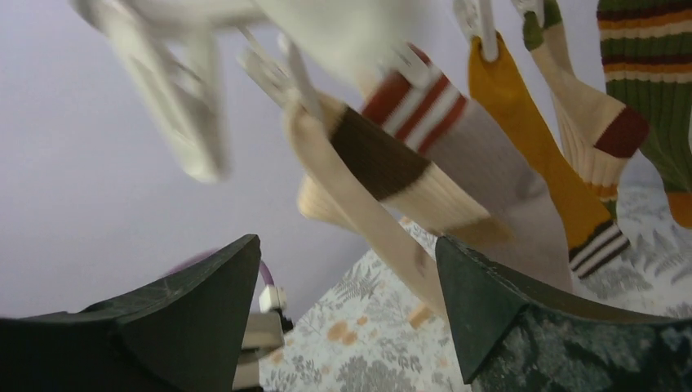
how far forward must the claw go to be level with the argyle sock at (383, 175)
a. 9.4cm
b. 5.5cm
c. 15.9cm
b. 5.5cm
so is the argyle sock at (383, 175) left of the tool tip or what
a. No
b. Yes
a. No
